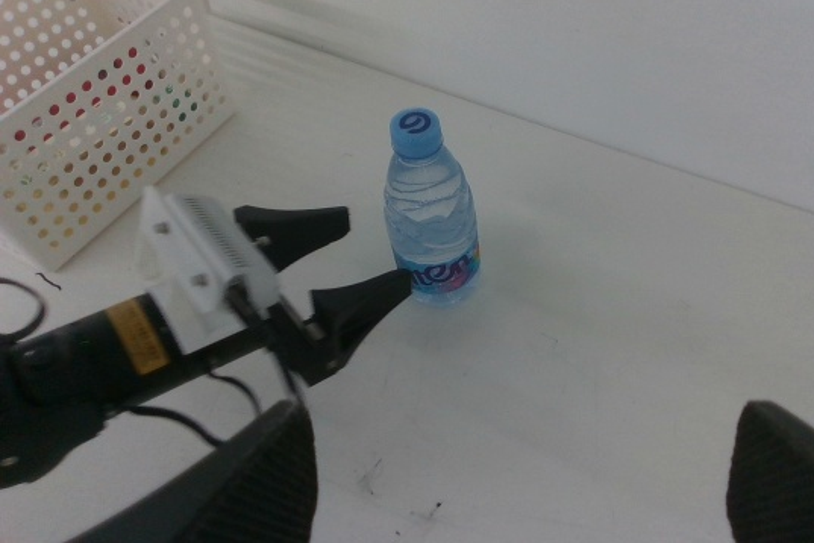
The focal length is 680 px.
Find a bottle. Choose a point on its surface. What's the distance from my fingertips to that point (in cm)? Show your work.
Where the fingertips would meet: pixel (517, 458), depth ~ 11.9 cm
Bottle: pixel (432, 225), depth ~ 46.9 cm
Ahead = object depth - fingertip depth = 46.9 - 11.9 = 35.0 cm
Right of the fingertips ~ -3.6 cm
Down from the fingertips ~ -6.5 cm
Total distance = sqrt(ahead**2 + right**2 + down**2) = sqrt(35.0**2 + (-3.6)**2 + (-6.5)**2) = 35.8 cm
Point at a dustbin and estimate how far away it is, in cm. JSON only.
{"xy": [91, 102], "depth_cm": 53.3}
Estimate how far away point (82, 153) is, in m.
0.546
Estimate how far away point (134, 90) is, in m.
0.566
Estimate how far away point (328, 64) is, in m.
0.741
